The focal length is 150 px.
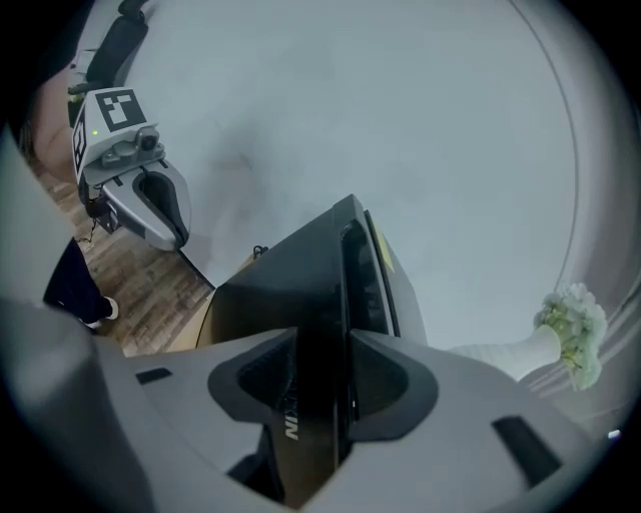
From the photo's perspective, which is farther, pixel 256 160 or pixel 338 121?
pixel 256 160

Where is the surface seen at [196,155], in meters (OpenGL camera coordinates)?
(-0.519, 0.411, -0.444)

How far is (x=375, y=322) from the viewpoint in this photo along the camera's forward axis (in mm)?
103

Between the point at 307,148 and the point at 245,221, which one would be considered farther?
the point at 245,221

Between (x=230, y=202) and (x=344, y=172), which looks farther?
(x=230, y=202)

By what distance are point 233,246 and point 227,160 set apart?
39.6cm

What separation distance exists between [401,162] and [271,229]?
49.4 centimetres

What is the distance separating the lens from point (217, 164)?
1.496ft

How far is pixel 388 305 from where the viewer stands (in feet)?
0.368

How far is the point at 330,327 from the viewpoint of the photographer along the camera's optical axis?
0.335 ft

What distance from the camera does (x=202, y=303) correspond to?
3.021ft

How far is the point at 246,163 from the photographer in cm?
43.9

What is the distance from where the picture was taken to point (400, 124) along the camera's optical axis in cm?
29.2

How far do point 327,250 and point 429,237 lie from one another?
1.542ft

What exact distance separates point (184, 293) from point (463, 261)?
1.596 m

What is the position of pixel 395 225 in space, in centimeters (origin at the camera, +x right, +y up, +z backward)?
(23.0, 9.5, -45.3)

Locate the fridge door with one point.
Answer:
[299, 300]

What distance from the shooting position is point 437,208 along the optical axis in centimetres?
38.8
